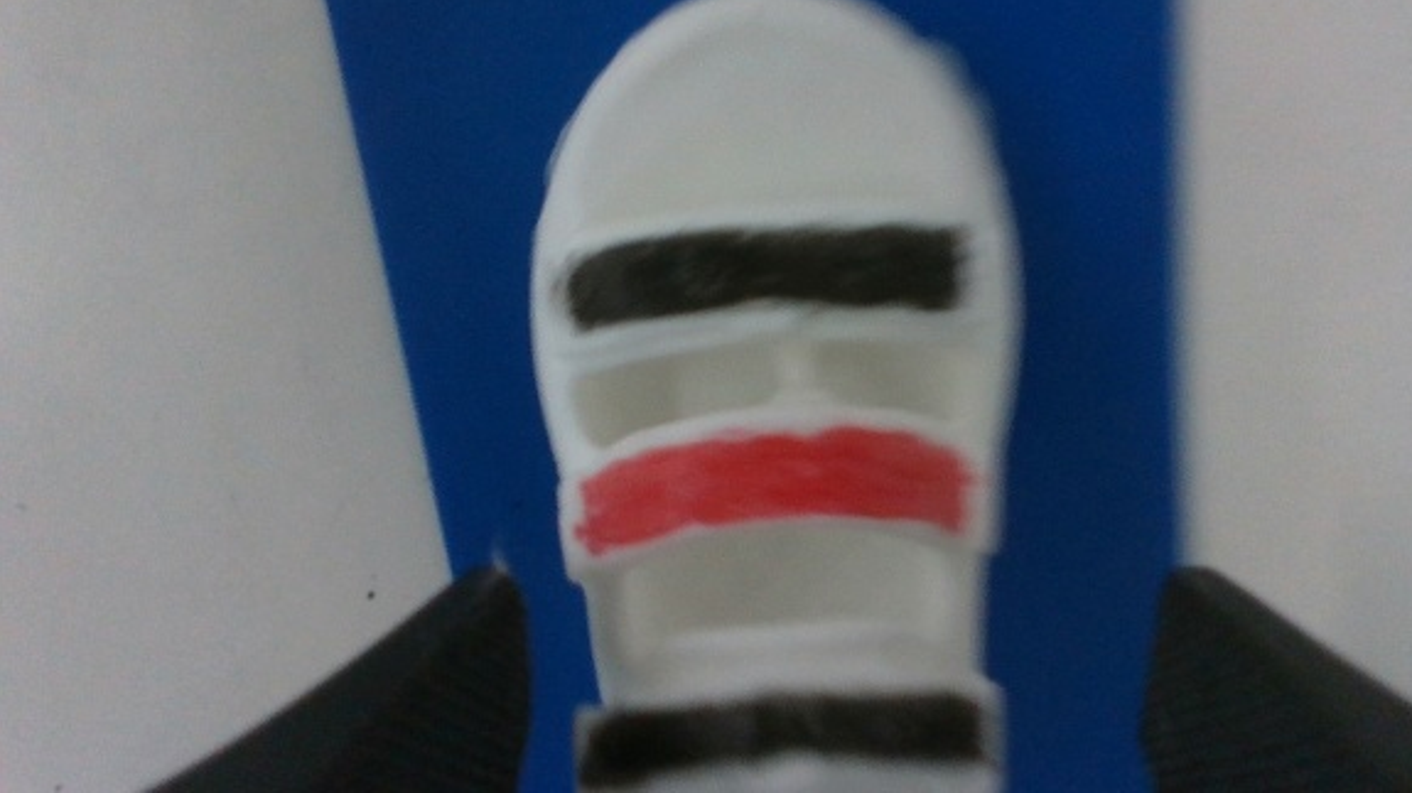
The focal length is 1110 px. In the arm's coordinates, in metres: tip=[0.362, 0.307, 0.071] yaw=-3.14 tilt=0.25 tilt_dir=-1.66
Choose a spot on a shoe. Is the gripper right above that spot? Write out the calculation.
Shoe: pixel (772, 352)
Where the gripper would land: (845, 644)
Gap right in the picture ≈ -0.008 m
Gap up in the picture ≈ 0.031 m
Picture right, in the arm's axes = (cos(yaw), sin(yaw)) = (cos(-3.14), sin(-3.14)) = (-1.000, -0.002)
Picture up, in the arm's axes = (-sin(yaw), cos(yaw)) = (0.002, -1.000)
Move = gap right × picture right + gap up × picture up = -0.008 × (-1.000, -0.002) + 0.031 × (0.002, -1.000) = (0.008, -0.031) m
New position = tip + move = (0.362, 0.307) + (0.008, -0.031) = (0.370, 0.276) m
Length of the move = √(0.008² + (-0.031)²) = 0.032 m
Lined up (within 0.02 m)? 0.032 ≥ 0.02, so no
